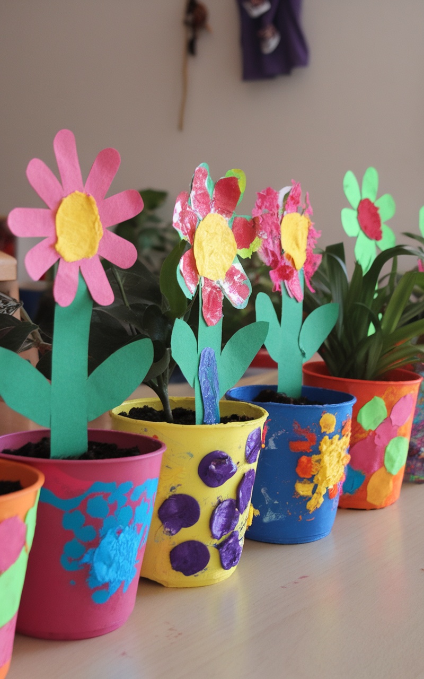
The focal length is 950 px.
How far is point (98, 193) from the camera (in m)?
0.58
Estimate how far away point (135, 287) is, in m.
0.73
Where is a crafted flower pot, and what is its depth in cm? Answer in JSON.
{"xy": [199, 493], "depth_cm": 63.5}
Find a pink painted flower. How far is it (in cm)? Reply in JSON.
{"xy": [76, 222], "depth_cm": 56.4}
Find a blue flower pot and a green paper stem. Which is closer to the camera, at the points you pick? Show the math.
Blue flower pot: pixel (299, 464), depth ≈ 72.2 cm
Green paper stem: pixel (70, 375), depth ≈ 57.8 cm
Compare the depths: 57.8 < 72.2
Closer to the camera: green paper stem
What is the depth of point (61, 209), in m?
0.56
